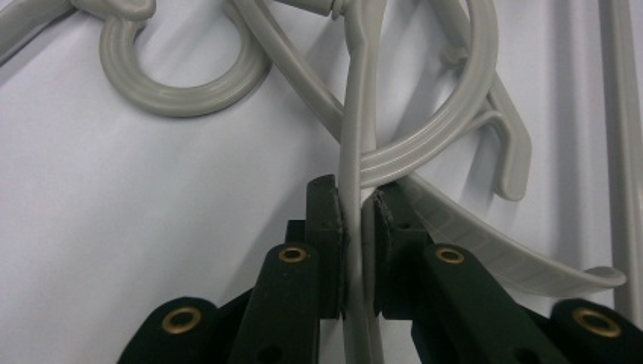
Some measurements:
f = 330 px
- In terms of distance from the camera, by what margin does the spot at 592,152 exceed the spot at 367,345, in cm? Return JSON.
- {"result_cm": 5.3}
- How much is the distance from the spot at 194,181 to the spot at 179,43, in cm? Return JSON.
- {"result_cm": 6.3}
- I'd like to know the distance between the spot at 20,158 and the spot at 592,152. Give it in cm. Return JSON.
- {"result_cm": 21.2}
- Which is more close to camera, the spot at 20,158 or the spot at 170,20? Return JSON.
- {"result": "spot at 20,158"}
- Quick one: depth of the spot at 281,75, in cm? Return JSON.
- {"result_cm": 13.2}
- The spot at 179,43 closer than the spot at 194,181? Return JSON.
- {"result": false}
